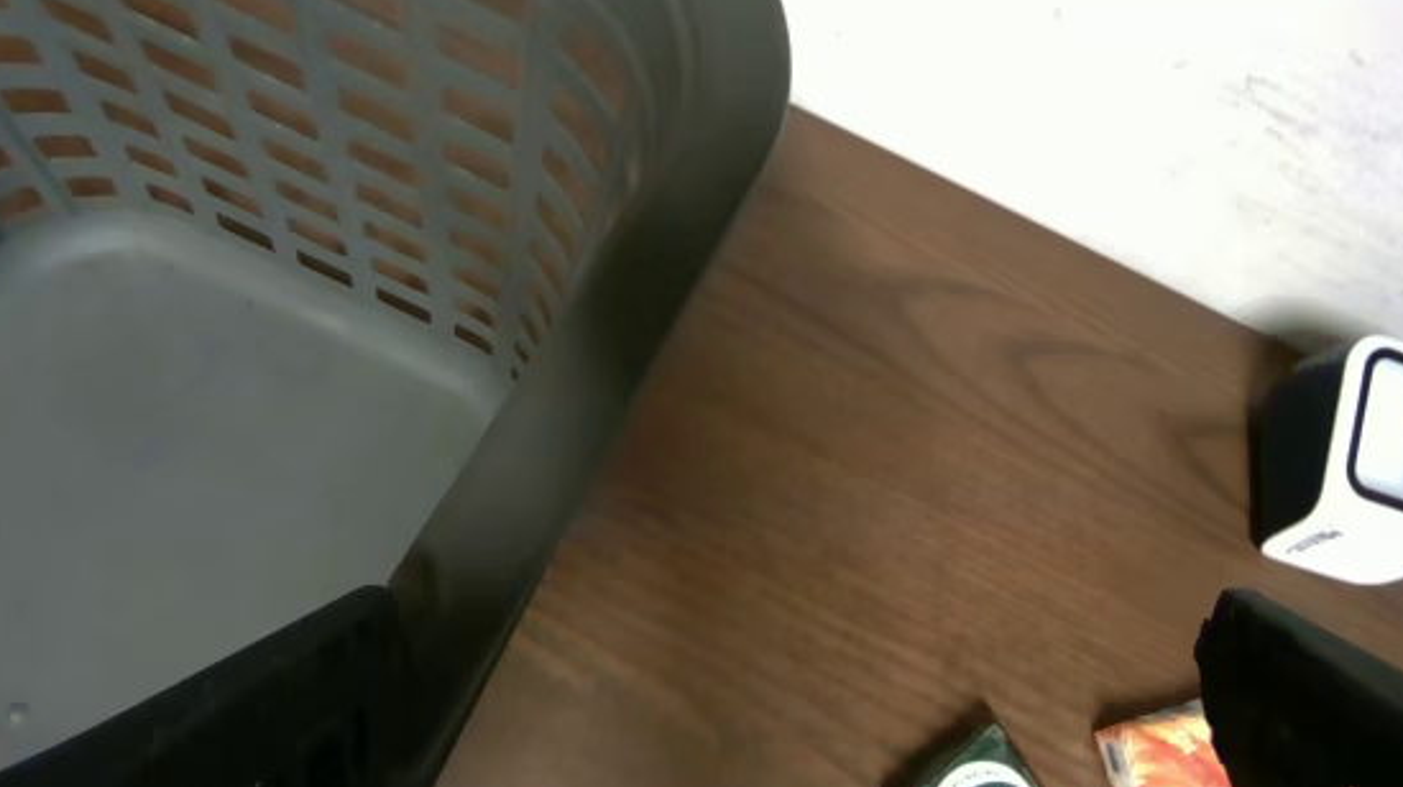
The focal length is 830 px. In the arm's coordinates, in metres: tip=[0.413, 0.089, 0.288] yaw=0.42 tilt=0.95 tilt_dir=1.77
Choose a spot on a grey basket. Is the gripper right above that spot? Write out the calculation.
Grey basket: pixel (353, 100)
Where the gripper would land: (581, 726)
Offset right in the image ≈ -0.102 m
Offset up in the image ≈ 0.167 m
Image right, in the arm's axes = (cos(yaw), sin(yaw)) = (cos(0.42), sin(0.42)) = (0.913, 0.408)
Image up, in the arm's axes = (-sin(yaw), cos(yaw)) = (-0.408, 0.913)
Move = offset right · image right + offset up · image up = -0.102 · (0.913, 0.408) + 0.167 · (-0.408, 0.913) = (-0.161, 0.111) m
Target = tip + move = (0.413, 0.089) + (-0.161, 0.111) = (0.252, 0.200) m
Length of the move = √((-0.161)² + 0.111²) = 0.196 m
Lined up (within 0.02 m)? 0.196 ≥ 0.02, so no
